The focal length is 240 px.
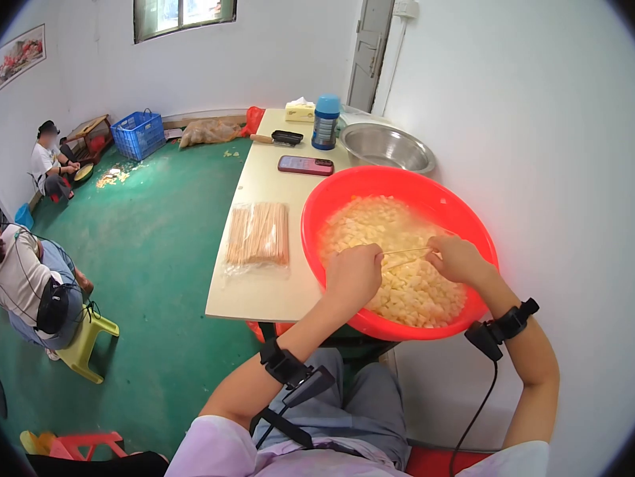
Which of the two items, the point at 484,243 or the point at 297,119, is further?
the point at 297,119

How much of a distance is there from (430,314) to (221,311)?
1.218 feet

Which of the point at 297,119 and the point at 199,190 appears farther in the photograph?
the point at 199,190

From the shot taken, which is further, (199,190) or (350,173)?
(199,190)

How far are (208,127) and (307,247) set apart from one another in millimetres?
2357

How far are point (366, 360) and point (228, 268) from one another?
80.1cm

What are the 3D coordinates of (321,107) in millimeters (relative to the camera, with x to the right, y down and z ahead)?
(14, -430, 720)

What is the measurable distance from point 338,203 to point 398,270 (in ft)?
0.639

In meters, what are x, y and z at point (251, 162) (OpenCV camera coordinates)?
(-0.207, -0.237, 0.721)

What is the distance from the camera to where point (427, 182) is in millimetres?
537

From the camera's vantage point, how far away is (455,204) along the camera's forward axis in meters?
0.509

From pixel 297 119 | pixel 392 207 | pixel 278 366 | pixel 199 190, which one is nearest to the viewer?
pixel 278 366

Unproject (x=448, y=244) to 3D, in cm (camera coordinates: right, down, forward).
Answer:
(19.1, 1.0, 31.8)

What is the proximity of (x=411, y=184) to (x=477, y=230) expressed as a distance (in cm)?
19.4

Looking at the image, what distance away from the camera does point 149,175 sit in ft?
6.091

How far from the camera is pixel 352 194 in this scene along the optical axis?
55.0 centimetres

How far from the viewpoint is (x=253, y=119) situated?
220.2 centimetres

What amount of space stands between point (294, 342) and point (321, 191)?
287mm

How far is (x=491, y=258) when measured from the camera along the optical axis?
405 millimetres

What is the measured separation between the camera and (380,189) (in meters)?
0.568

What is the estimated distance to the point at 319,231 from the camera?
18.90 inches

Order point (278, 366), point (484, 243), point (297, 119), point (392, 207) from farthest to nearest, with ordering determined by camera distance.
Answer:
point (297, 119)
point (392, 207)
point (484, 243)
point (278, 366)

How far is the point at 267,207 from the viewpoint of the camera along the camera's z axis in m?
0.568
